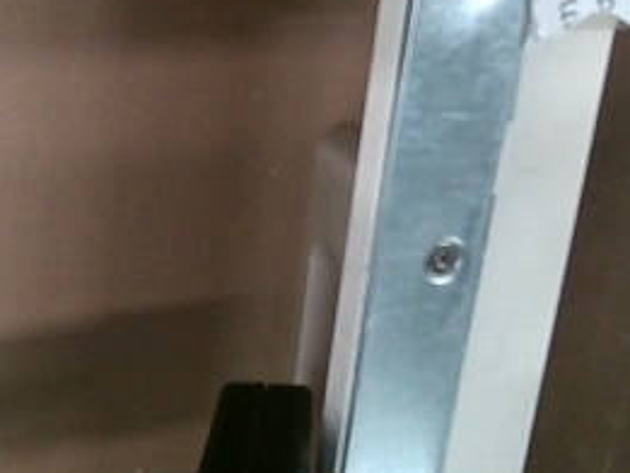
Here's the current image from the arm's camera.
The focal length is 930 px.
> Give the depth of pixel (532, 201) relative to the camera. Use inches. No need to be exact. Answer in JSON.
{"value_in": 6}
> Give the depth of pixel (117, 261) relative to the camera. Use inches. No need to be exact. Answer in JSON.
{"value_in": 7}
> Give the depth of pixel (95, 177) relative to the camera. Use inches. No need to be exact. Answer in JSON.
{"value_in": 7}
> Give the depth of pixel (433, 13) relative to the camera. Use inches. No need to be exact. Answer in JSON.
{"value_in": 4}
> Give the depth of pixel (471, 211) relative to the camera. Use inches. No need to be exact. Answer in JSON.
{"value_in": 5}
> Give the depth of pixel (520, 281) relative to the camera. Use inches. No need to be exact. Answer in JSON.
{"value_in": 6}
